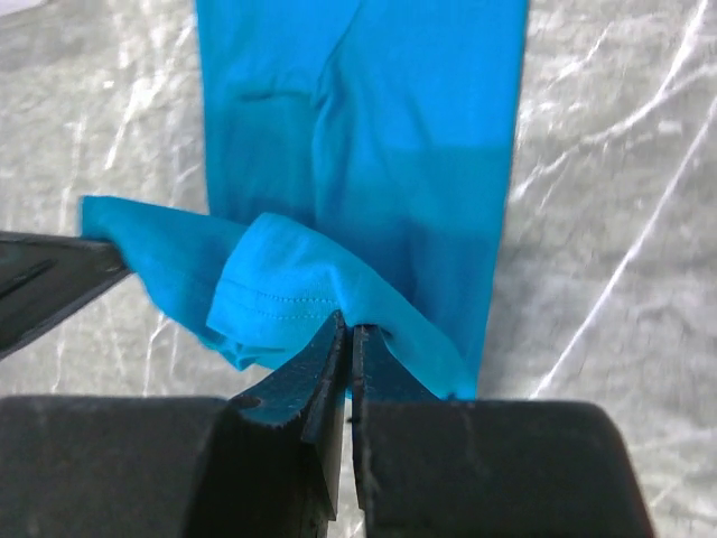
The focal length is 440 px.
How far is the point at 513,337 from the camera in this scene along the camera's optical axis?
23.8 cm

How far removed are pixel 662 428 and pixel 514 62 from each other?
0.192 m

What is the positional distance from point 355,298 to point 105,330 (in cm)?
37.5

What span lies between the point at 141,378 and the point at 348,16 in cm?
35.5

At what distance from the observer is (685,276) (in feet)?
0.643

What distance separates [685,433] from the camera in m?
0.209

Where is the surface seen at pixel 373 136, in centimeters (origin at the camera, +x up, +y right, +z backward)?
(7.3, 0.3, -24.7)

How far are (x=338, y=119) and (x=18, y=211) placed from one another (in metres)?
0.394

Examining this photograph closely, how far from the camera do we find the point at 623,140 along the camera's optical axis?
0.644ft

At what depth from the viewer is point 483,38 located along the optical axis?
21.1cm

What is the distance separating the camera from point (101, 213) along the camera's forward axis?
0.211 metres

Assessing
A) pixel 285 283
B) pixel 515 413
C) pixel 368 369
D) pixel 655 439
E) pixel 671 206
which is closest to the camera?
pixel 515 413

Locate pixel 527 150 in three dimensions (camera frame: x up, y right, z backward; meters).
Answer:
(0.057, 0.078, -0.216)

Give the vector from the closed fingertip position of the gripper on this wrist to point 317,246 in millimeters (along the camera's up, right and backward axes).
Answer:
(26, -13, -16)

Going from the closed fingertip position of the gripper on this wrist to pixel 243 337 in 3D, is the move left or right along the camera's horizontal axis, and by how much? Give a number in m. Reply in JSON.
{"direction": "left", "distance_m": 0.041}

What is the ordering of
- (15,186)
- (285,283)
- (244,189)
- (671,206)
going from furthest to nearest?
1. (15,186)
2. (244,189)
3. (671,206)
4. (285,283)

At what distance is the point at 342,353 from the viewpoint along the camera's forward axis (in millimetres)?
107

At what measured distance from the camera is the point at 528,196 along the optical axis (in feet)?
0.721

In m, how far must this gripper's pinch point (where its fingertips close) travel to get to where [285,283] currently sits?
0.032

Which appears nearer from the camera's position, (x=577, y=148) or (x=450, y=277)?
(x=577, y=148)

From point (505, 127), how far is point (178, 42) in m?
0.234

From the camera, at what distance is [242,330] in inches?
6.55

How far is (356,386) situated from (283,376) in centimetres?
1.6

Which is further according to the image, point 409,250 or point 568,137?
point 409,250

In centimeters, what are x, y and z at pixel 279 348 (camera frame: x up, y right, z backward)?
(-2.9, -3.2, -16.0)

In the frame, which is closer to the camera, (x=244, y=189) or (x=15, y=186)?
(x=244, y=189)

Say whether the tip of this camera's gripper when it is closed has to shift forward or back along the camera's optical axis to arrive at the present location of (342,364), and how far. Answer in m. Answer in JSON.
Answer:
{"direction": "back", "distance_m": 0.053}
